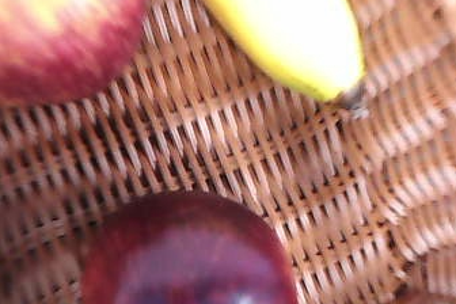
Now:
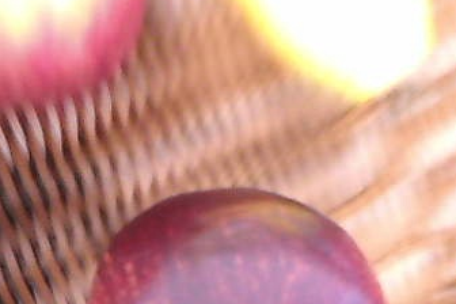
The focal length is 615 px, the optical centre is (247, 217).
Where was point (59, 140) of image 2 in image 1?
[79, 132]
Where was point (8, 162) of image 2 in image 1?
[31, 151]
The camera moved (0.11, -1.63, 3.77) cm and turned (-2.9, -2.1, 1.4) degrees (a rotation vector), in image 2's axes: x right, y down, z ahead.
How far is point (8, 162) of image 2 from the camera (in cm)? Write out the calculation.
Match in image 1: (31, 151)
Lens distortion: small
With the camera's turn undone = (31, 151) rotated by (2.9, 2.1, -1.4) degrees = (53, 125)
Shift in x = 53 − 8 = 45 px
Pixels from centre = 53 − 247 = -194 px
Depth = (focal length × move right − pixels from centre × move ahead) ÷ shift = (615 × 0.11 − (-194) × 3.77) ÷ 45 = (67.65 − (-731.38)) ÷ 45 = 799.03 ÷ 45 = 17.8 cm
